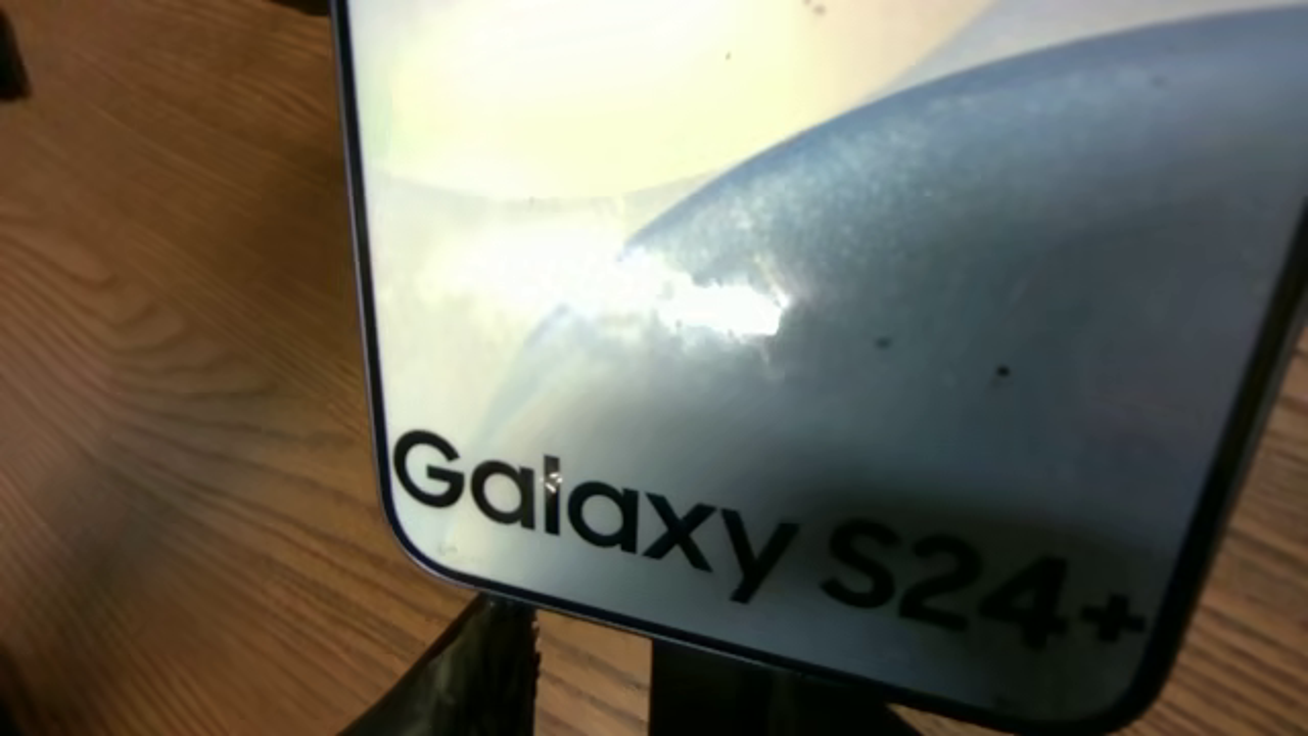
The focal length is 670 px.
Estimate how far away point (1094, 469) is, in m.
0.047
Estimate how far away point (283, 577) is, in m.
0.247
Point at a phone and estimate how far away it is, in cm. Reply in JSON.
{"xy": [832, 266], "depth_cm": 4.9}
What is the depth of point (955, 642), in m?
0.054
